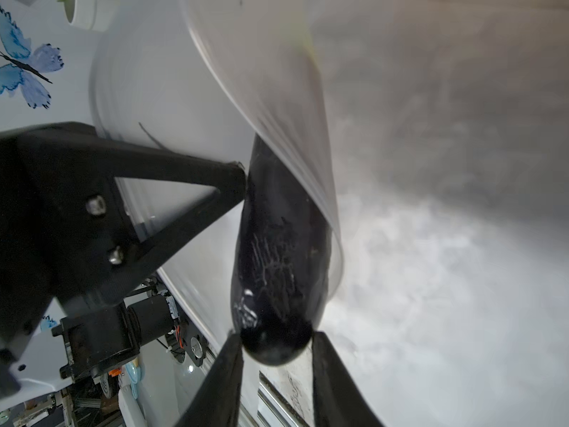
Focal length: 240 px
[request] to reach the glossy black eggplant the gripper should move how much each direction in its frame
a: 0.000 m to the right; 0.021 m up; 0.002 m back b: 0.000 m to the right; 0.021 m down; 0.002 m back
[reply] a
